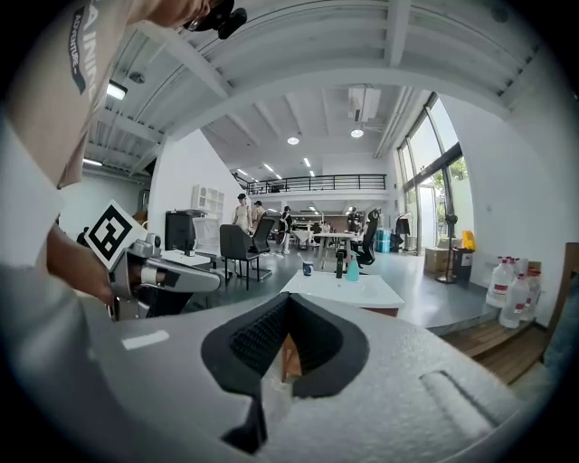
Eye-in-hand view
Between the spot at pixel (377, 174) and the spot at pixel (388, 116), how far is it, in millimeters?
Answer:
2738
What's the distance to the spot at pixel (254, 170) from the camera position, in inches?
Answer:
321.3
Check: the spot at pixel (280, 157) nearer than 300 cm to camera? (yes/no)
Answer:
no
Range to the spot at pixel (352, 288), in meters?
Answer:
0.726
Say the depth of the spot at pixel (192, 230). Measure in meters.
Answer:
1.989
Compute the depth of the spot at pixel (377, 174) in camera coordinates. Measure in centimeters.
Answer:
576.0
